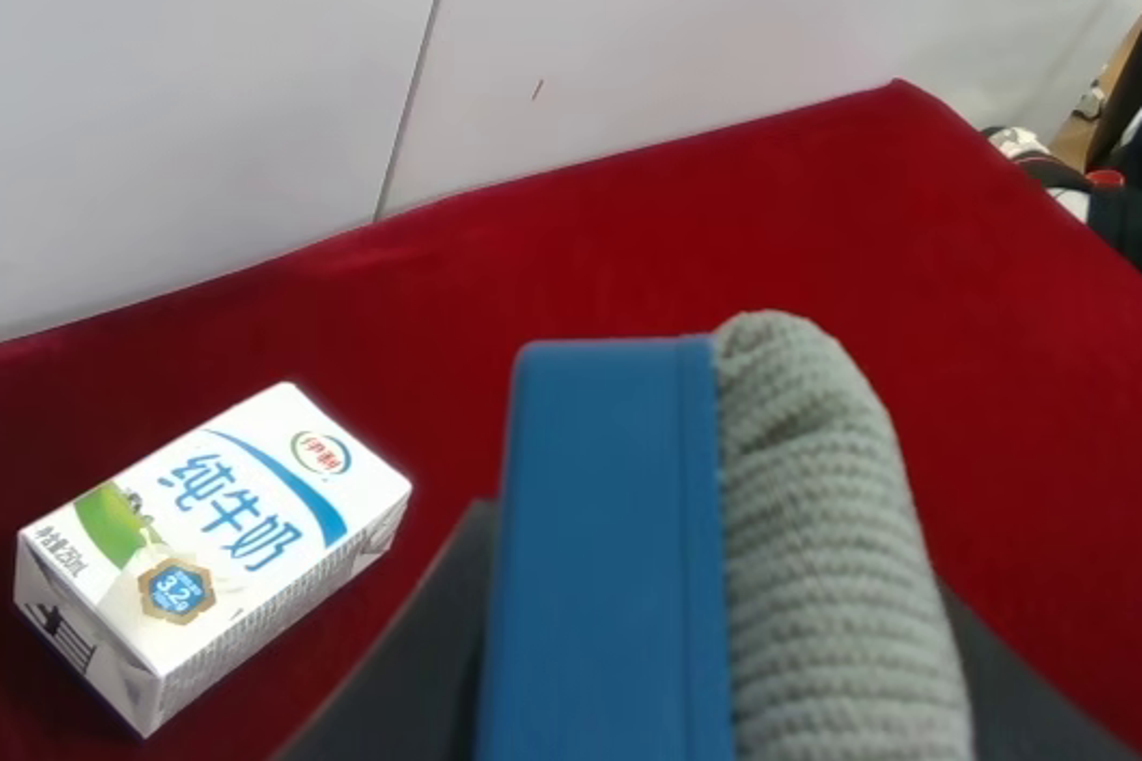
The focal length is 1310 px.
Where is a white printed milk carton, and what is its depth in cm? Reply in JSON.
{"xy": [160, 578], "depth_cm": 39.3}
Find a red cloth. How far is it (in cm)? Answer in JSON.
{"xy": [1117, 486], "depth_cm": 65.2}
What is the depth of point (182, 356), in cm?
50.9
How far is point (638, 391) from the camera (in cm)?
9.3
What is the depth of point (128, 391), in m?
0.49
